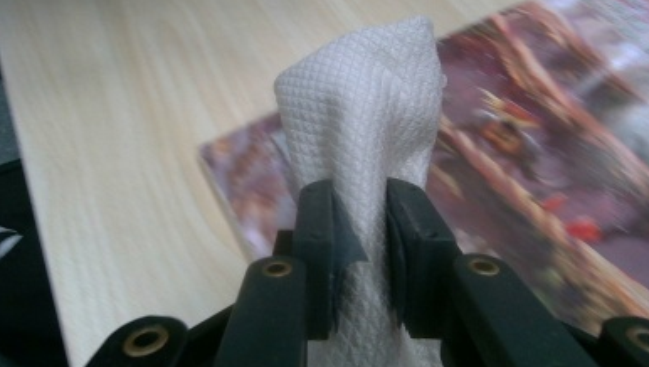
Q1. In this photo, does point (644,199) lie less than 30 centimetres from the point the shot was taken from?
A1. Yes

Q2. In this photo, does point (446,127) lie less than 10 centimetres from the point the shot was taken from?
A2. No

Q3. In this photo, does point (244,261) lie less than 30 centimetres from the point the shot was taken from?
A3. Yes

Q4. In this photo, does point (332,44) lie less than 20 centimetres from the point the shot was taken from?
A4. Yes

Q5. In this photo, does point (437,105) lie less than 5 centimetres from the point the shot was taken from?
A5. No

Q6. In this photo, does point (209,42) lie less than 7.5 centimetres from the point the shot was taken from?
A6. No

